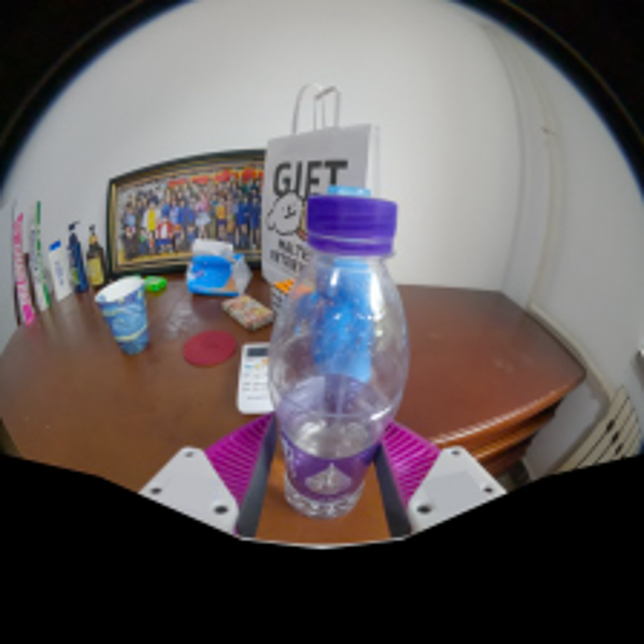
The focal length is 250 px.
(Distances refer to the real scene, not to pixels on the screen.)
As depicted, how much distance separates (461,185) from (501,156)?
0.963 feet

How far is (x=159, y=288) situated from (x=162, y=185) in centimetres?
32.4

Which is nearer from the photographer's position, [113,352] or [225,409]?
[225,409]

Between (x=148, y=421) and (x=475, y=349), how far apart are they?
63.4 centimetres

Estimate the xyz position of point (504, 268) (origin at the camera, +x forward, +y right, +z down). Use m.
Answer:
(0.862, 0.786, -0.225)

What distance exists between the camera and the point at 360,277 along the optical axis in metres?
0.080

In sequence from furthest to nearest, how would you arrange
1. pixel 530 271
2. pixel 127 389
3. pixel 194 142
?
pixel 530 271, pixel 194 142, pixel 127 389

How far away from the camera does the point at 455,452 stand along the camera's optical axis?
9.2cm

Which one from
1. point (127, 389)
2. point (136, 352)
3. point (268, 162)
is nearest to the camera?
point (127, 389)

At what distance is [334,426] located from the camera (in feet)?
0.297

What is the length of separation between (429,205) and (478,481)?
837mm

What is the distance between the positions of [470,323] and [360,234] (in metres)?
0.671

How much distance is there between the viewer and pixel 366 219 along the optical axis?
7.1 centimetres

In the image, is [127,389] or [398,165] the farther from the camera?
[398,165]

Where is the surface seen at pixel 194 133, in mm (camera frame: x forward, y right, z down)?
(510, -389, -562)

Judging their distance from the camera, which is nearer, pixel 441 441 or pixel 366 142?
pixel 366 142

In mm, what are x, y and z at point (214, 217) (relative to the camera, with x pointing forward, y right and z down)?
(609, -304, -288)

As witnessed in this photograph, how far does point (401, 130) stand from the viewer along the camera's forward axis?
583 mm

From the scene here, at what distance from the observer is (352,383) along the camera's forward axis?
8.3 cm

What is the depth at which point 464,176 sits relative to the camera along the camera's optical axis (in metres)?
0.668

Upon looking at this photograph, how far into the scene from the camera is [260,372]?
30.2cm

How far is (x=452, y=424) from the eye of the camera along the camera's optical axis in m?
0.330

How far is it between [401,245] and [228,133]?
65.4 cm
